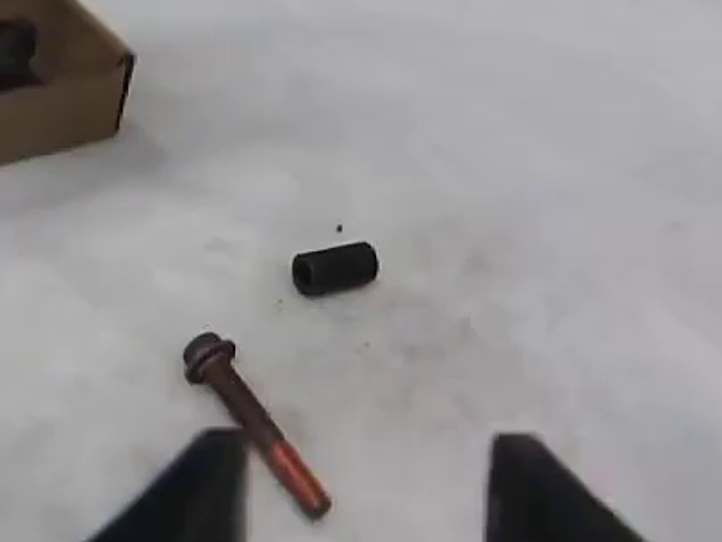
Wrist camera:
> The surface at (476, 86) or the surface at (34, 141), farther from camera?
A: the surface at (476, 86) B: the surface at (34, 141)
A
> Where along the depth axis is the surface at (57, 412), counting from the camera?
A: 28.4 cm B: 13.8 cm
A
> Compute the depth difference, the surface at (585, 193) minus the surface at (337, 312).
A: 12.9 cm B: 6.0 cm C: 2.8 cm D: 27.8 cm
A
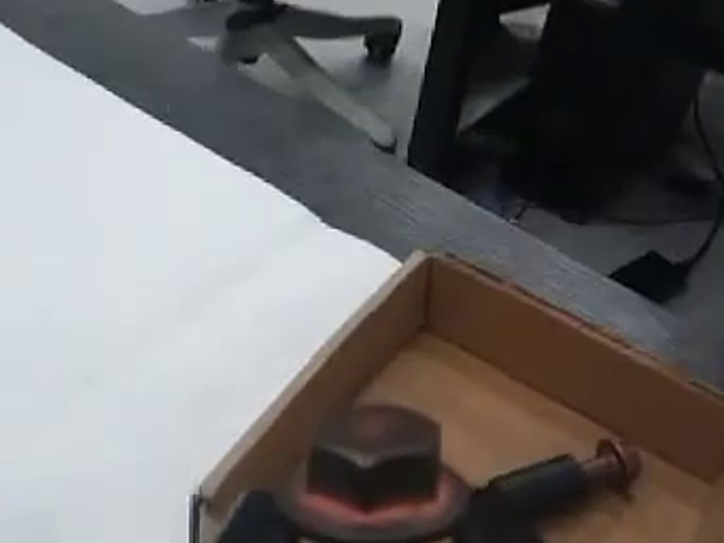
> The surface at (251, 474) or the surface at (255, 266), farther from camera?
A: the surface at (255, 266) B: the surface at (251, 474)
A
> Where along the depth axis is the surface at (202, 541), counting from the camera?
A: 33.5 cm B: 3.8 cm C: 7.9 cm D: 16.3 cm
A
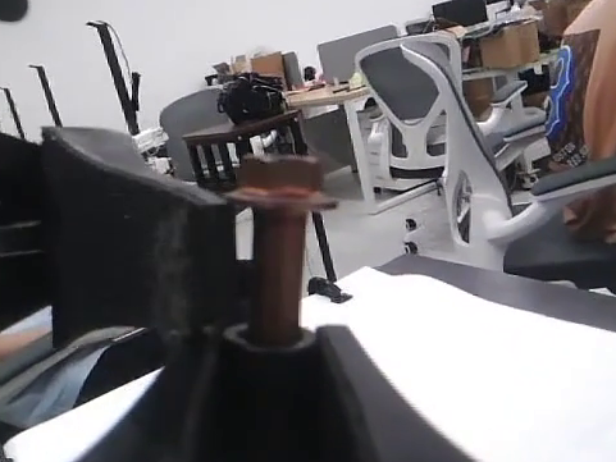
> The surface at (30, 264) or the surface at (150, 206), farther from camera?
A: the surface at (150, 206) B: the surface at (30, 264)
B
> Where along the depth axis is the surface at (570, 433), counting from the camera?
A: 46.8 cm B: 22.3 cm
A
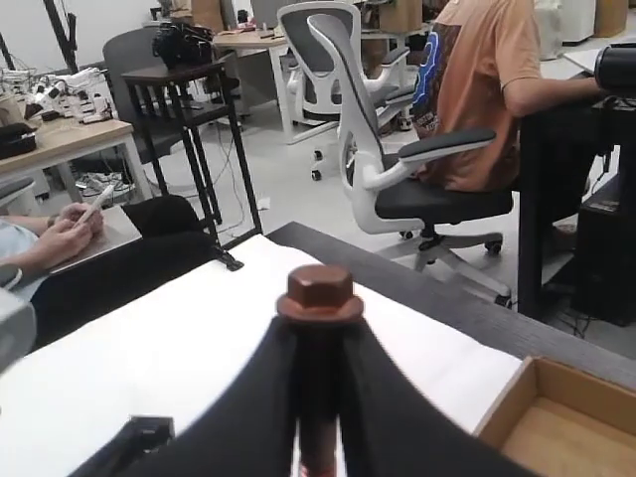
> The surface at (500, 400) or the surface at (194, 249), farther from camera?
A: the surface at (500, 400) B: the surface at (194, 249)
B
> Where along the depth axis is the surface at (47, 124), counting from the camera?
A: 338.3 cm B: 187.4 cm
B
